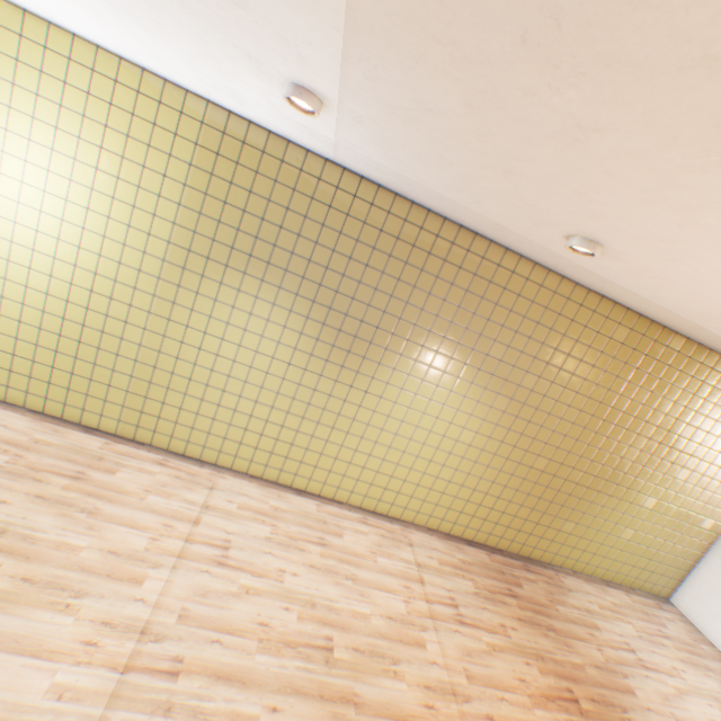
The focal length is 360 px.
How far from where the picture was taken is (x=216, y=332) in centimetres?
474

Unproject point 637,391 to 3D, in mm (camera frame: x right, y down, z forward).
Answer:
(4300, 482, 5605)

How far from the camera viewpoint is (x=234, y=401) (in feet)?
16.5

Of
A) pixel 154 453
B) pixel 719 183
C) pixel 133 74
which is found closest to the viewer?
pixel 719 183

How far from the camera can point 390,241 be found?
4609 millimetres

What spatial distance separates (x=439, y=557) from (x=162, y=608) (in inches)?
148

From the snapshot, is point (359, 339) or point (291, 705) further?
point (359, 339)

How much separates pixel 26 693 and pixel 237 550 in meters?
1.88

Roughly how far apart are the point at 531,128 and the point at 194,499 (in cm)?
496

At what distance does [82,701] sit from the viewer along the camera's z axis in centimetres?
250

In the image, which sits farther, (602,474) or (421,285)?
(602,474)

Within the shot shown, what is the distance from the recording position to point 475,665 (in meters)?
4.00

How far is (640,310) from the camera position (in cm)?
498

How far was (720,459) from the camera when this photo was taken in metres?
6.15

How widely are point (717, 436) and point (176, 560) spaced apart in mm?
8204

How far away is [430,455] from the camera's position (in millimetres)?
5598

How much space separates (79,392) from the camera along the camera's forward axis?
15.8ft

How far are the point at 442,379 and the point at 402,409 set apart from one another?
0.73 m

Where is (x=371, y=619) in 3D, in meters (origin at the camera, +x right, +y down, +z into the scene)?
(0.12, 2.87, 4.00)

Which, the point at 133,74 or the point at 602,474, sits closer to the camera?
the point at 133,74

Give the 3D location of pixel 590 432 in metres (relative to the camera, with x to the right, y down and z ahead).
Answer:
(3.67, 1.14, 5.75)

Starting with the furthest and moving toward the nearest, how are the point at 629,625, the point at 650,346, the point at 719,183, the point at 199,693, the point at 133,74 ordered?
the point at 629,625 → the point at 650,346 → the point at 133,74 → the point at 199,693 → the point at 719,183

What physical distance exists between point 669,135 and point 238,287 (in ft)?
13.8
